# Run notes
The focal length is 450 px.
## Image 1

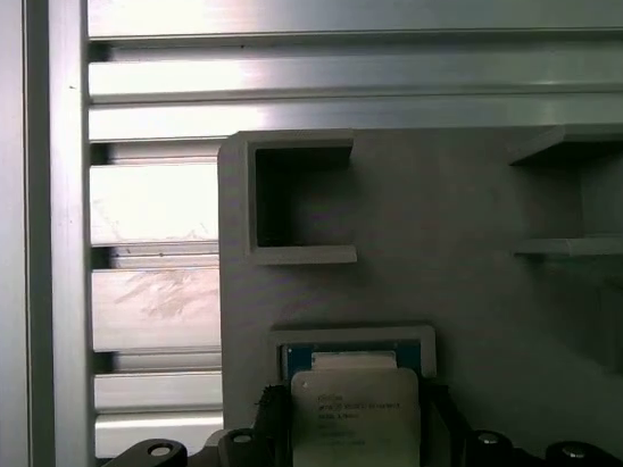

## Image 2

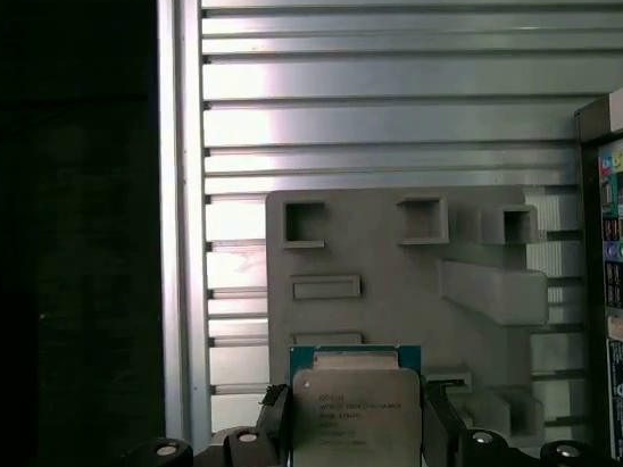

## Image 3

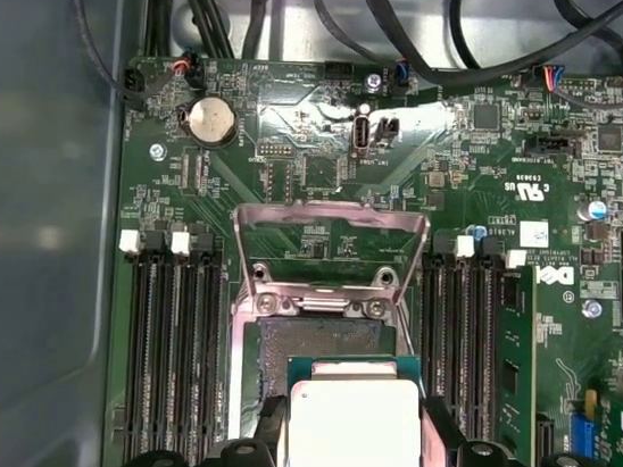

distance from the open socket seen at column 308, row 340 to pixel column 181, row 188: 87 mm
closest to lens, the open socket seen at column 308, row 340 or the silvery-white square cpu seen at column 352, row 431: the silvery-white square cpu
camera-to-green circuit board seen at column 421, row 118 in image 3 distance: 202 mm
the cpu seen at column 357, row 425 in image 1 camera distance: 148 mm
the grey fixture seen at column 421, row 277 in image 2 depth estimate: 372 mm
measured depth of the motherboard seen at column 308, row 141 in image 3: 202 mm
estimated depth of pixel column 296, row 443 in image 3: 149 mm
